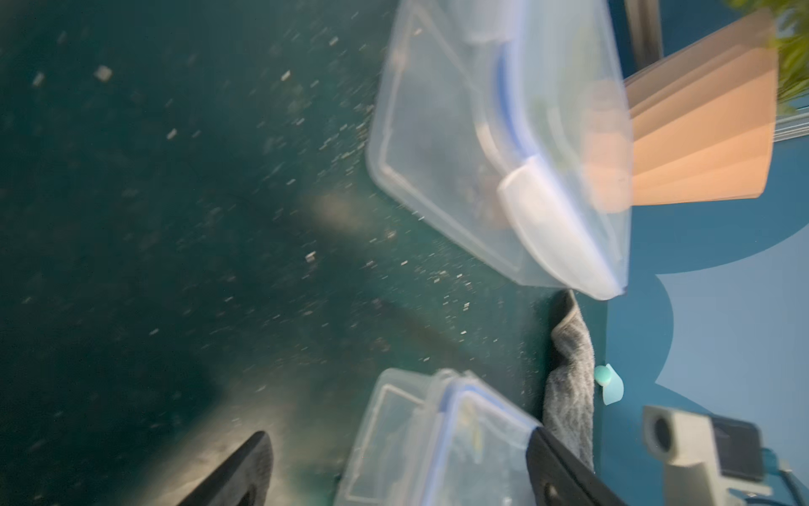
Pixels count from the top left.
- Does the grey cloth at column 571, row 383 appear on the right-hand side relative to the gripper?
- Yep
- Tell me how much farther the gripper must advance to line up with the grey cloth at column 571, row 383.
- 172 millimeters
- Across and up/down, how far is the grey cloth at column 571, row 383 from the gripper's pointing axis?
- Right: 195 millimeters, down: 159 millimeters
